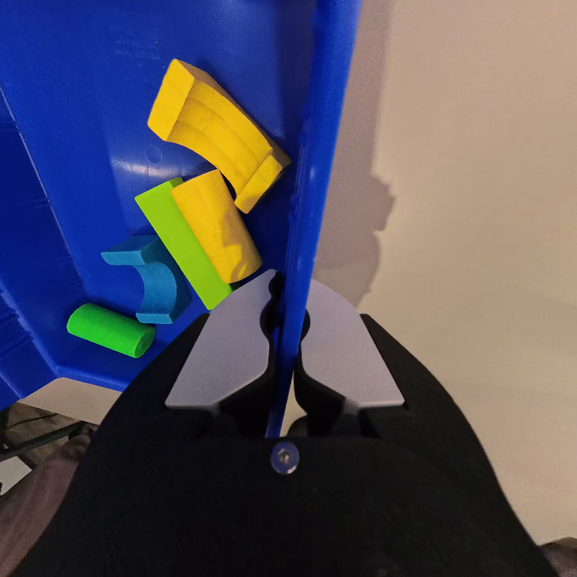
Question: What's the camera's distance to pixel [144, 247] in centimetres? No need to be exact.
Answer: 16

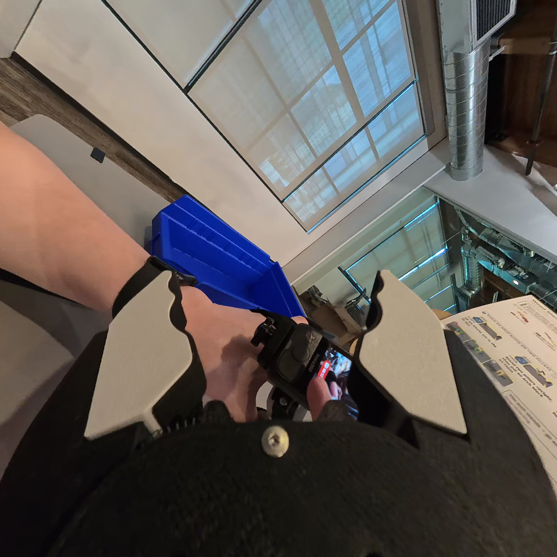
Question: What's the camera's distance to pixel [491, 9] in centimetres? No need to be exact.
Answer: 164

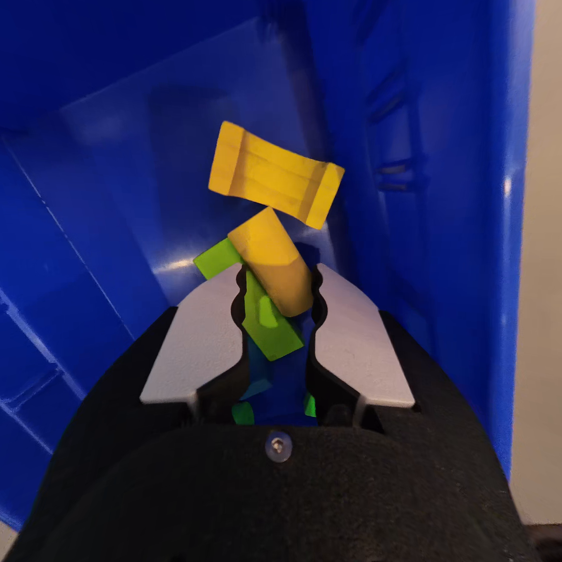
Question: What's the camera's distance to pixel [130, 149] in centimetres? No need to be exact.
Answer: 14

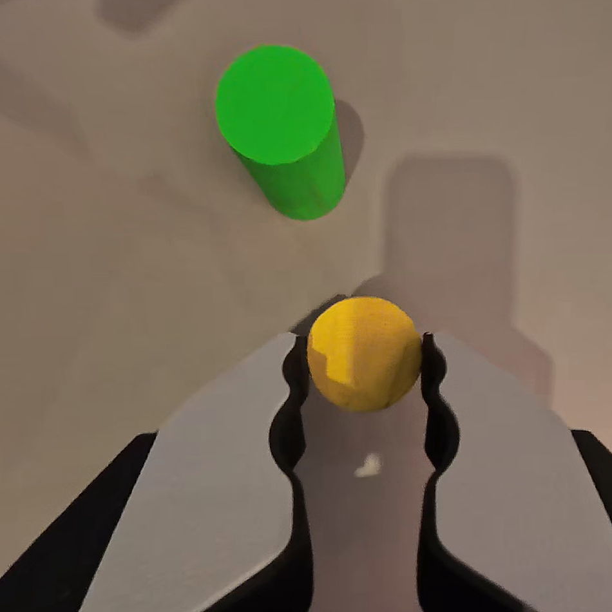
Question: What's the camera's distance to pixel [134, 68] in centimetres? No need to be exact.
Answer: 22

